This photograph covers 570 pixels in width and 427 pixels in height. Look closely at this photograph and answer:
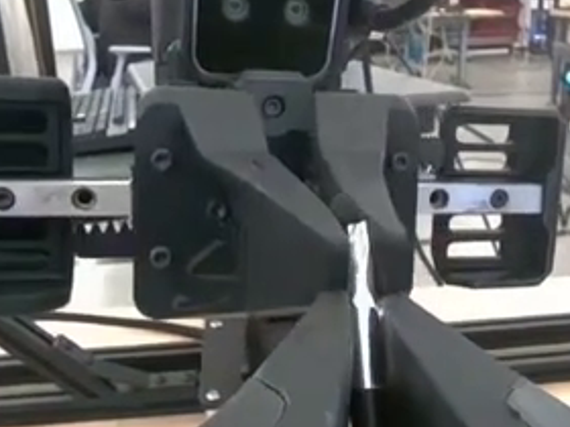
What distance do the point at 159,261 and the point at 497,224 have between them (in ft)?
0.33

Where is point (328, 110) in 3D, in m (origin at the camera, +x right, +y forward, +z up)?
(0.013, 0.191, 0.030)

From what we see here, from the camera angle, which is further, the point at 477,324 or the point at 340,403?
the point at 477,324

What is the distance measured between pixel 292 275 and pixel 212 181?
0.112 ft

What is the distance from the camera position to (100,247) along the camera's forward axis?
7.21 inches

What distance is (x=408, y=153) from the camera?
0.645ft

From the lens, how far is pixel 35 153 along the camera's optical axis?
0.18 meters

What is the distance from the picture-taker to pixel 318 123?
187mm

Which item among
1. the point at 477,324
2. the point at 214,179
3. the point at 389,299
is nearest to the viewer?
the point at 389,299

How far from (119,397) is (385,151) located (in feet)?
1.20

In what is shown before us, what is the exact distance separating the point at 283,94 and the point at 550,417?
0.471 ft

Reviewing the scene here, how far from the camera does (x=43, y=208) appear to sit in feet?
0.57

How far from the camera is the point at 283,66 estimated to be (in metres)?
0.21

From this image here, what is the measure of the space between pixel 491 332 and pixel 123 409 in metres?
0.30

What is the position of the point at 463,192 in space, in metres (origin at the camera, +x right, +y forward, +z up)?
(0.053, 0.196, 0.006)

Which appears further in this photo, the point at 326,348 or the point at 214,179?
the point at 214,179

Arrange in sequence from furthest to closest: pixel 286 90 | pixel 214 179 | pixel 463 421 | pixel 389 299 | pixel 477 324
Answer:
pixel 477 324 > pixel 286 90 > pixel 214 179 > pixel 389 299 > pixel 463 421

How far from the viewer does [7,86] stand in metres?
0.17

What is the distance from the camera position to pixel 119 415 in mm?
492

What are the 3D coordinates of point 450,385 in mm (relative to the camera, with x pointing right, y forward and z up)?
(18, 73, -19)

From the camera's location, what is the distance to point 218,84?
8.26 inches

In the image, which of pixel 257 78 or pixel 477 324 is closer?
pixel 257 78

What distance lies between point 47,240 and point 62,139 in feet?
0.09
